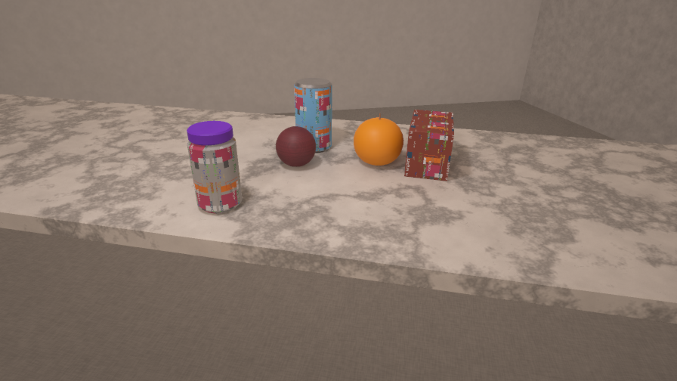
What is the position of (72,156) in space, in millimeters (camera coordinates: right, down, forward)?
(-463, -60, 702)

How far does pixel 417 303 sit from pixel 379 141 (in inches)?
37.45

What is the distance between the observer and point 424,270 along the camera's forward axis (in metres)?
0.443

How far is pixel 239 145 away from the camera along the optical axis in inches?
29.85

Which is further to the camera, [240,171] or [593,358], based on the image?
[593,358]

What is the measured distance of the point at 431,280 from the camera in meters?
0.447

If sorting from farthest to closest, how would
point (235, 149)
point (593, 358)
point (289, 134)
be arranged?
point (593, 358) > point (289, 134) > point (235, 149)

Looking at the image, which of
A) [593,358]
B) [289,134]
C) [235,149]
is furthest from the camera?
[593,358]

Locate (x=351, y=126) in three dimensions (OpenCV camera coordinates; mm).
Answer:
(28, -137, 866)

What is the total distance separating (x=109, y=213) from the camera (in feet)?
1.749

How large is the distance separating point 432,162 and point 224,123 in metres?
0.315

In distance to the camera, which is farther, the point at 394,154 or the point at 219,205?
the point at 394,154

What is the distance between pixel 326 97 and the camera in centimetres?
68.8

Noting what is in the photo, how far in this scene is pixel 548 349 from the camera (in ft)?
4.124

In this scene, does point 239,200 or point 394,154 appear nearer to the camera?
point 239,200

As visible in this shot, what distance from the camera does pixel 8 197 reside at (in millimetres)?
567

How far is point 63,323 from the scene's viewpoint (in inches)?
52.06

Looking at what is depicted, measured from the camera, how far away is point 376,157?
0.648m

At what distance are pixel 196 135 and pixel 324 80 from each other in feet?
0.968

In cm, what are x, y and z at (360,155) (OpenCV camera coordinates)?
(3.7, -5.8, 66.2)

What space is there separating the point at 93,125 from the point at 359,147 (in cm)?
59.0

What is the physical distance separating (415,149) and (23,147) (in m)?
0.705

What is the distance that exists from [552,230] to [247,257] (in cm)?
38.4
